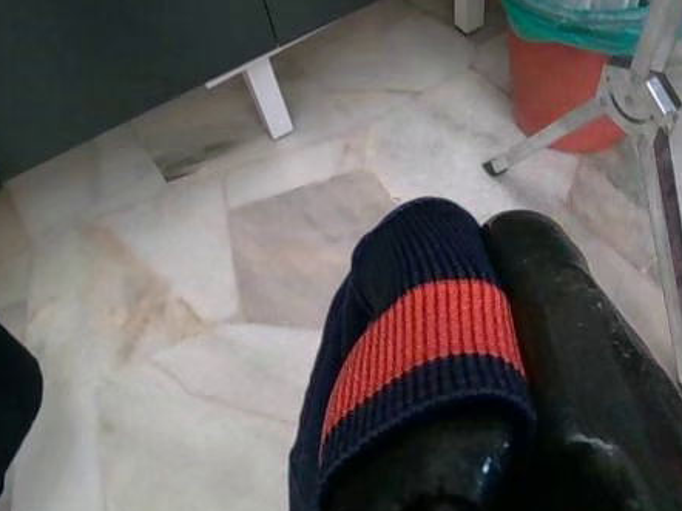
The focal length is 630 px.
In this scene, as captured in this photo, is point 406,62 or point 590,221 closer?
point 590,221

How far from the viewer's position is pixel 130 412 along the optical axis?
78.1cm

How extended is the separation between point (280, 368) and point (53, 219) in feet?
1.469

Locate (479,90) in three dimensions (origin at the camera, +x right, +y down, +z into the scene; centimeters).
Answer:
(21.4, -25.5, 95.8)

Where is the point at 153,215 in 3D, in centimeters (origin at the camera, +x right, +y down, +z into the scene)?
(-27.3, -5.9, 94.1)

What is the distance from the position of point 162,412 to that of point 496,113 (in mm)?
623

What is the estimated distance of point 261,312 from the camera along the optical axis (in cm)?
82.2

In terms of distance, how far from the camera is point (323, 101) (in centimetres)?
100.4

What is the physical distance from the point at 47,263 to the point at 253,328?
341 mm

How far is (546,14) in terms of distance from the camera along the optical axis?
66.5 centimetres

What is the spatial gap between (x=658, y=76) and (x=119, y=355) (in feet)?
2.272

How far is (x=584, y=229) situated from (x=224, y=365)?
49.2cm

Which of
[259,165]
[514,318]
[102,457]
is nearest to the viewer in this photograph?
[514,318]

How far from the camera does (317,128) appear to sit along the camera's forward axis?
38.34 inches

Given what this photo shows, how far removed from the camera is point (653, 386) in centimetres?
6.0

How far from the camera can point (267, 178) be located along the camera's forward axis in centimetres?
94.0

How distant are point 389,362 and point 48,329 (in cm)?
90.3

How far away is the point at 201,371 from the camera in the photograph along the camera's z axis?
0.794 meters

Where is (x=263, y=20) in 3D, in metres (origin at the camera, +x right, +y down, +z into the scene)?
(-0.088, -0.271, 0.734)

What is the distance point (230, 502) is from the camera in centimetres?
69.6

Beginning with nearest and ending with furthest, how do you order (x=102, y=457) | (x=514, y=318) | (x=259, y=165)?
(x=514, y=318) < (x=102, y=457) < (x=259, y=165)

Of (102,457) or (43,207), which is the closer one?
(102,457)

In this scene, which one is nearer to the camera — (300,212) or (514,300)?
(514,300)
